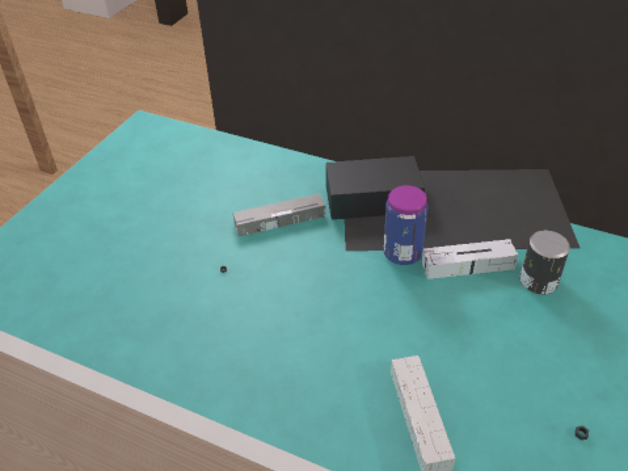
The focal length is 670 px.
### Assess if the jar @ (x=405, y=225) is at a larger distance from the camera than the spot at (x=341, y=89).
no

### camera to the box @ (x=470, y=259) distance pls
Use m.
about 1.33m

### Is the distance from the camera to the spot at (x=446, y=370) greater than the distance to the spot at (x=154, y=462)?
yes

### How far off is the spot at (x=253, y=217) from whoever took this picture (m)?
about 1.44m

### From the jar @ (x=405, y=225), how far is the box @ (x=470, y=259) (m)?
about 0.15m

### The spot at (x=323, y=7): less than 3m from camera?
yes

